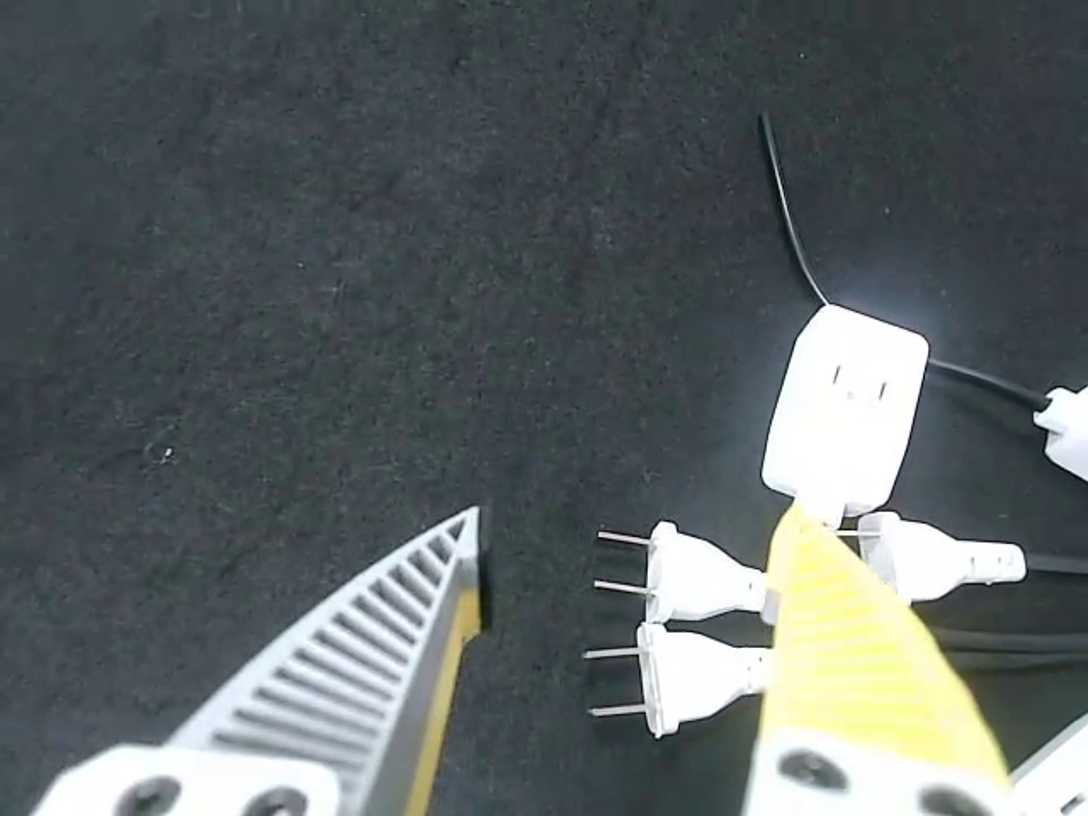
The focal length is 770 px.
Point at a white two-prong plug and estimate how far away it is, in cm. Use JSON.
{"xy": [692, 675], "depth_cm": 17.6}
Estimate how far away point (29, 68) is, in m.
0.24
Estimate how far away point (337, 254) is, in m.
0.22
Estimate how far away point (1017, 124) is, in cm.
24.6
